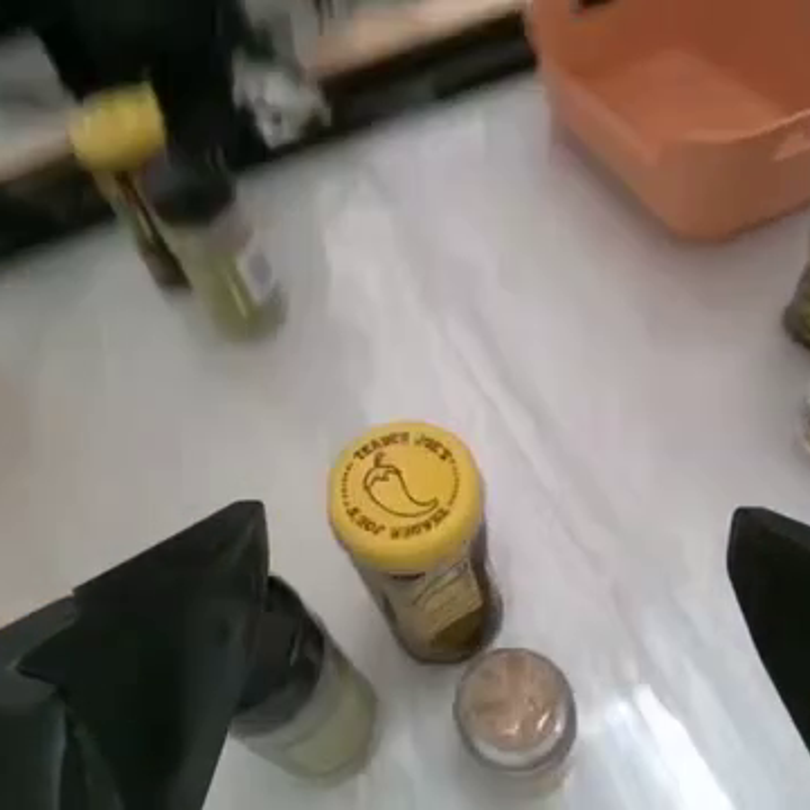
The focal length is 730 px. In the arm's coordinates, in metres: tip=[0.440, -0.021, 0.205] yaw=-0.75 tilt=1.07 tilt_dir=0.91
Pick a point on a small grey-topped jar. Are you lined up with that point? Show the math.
Small grey-topped jar: at (511, 694)
Going straight down, the gripper lands at: (549, 784)
Offset right in the picture ~ -0.009 m
Offset up in the picture ~ 0.022 m
Picture right, in the arm's axes = (cos(yaw), sin(yaw)) = (cos(-0.75), sin(-0.75)) = (0.732, -0.682)
Picture up, in the arm's axes = (-sin(yaw), cos(yaw)) = (0.682, 0.732)
Move = offset right * picture right + offset up * picture up = -0.009 * (0.732, -0.682) + 0.022 * (0.682, 0.732) = (0.008, 0.022) m
Target = tip + move = (0.440, -0.021) + (0.008, 0.022) = (0.448, 0.001) m
Distance to move = sqrt(0.008**2 + 0.022**2) = 0.023 m
Lined up (within 0.02 m)? 0.023 >= 0.02, so no
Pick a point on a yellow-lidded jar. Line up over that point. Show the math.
Yellow-lidded jar: at (408, 487)
Going straight down, the gripper lands at: (549, 784)
Offset right in the picture ~ -0.034 m
Offset up in the picture ~ 0.068 m
Picture right, in the arm's axes = (cos(yaw), sin(yaw)) = (cos(-0.75), sin(-0.75)) = (0.732, -0.682)
Picture up, in the arm's axes = (-sin(yaw), cos(yaw)) = (0.682, 0.732)
Move = offset right * picture right + offset up * picture up = -0.034 * (0.732, -0.682) + 0.068 * (0.682, 0.732) = (0.021, 0.073) m
Target = tip + move = (0.440, -0.021) + (0.021, 0.073) = (0.461, 0.052) m
Distance to move = sqrt(0.021**2 + 0.073**2) = 0.076 m
Lined up before moving (within 0.02 m)? 0.076 >= 0.02, so no
